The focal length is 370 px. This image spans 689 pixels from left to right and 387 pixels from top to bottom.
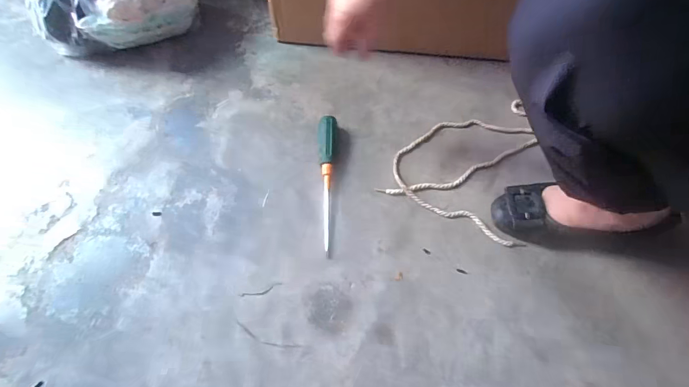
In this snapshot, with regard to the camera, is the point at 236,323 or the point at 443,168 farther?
the point at 443,168

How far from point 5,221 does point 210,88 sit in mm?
356

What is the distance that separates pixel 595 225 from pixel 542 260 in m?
0.080

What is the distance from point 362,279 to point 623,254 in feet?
1.202

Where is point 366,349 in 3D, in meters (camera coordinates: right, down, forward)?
(0.028, 0.193, 0.458)

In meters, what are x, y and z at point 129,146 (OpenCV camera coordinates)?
(-0.344, -0.075, 0.595)

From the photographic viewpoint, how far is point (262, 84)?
663 mm

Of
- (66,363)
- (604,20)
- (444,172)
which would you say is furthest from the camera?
(444,172)

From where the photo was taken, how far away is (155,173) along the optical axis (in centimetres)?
57.2

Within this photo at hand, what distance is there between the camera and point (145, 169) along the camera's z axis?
22.66 inches

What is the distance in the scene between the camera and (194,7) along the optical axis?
661mm

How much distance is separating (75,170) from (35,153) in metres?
0.084

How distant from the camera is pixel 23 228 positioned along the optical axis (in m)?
0.524

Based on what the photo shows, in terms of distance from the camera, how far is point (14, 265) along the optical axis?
1.626 ft

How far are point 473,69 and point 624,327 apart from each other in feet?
1.553

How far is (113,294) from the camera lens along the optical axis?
48.3cm

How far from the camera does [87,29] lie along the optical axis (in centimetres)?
60.3

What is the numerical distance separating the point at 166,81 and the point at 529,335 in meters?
0.692

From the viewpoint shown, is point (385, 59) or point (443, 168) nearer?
point (443, 168)

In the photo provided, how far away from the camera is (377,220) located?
0.542m

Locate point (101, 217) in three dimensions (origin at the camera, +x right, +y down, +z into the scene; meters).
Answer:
(-0.350, 0.034, 0.534)

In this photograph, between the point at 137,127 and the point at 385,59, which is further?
the point at 385,59

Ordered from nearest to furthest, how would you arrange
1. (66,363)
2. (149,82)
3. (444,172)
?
(66,363)
(444,172)
(149,82)
